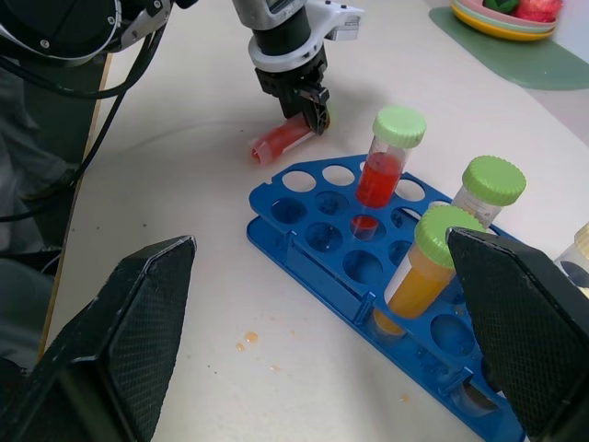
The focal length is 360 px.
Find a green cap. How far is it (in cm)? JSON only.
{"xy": [491, 179], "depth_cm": 21.0}
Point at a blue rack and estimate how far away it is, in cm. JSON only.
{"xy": [304, 229], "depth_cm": 26.2}
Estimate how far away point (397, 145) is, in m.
0.235
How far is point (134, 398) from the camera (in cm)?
6.3
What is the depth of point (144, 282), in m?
0.069
